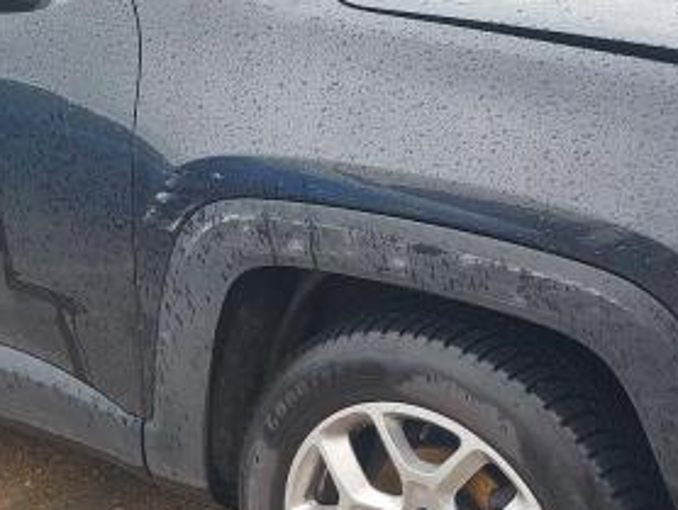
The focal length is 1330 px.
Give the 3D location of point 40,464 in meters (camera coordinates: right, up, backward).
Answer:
(-0.74, -0.52, -3.40)

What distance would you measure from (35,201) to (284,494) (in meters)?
0.68

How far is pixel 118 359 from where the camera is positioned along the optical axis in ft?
8.09

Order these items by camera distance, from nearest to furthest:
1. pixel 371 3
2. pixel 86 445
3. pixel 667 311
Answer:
pixel 667 311
pixel 371 3
pixel 86 445

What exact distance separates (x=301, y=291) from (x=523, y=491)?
53 cm

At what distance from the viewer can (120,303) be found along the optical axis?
239 centimetres

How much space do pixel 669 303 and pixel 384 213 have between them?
0.46 metres

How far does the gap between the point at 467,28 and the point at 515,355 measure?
0.50 meters

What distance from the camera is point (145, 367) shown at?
2421 mm

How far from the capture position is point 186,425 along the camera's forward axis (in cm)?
240

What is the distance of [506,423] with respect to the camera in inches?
78.1

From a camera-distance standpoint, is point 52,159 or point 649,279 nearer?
point 649,279

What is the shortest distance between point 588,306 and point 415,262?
0.29 m

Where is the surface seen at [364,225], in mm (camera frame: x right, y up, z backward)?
(40, 44, -2029)

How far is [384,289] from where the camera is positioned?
2191mm

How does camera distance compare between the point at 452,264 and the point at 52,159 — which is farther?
the point at 52,159

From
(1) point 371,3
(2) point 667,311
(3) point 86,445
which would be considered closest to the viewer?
(2) point 667,311

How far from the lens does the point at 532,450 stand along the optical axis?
1965 mm

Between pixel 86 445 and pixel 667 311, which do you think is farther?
pixel 86 445

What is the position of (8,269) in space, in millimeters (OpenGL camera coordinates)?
(-611, -28, -2545)

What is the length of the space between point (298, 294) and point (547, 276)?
1.85ft

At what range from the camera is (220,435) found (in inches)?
95.2

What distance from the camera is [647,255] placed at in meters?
1.79
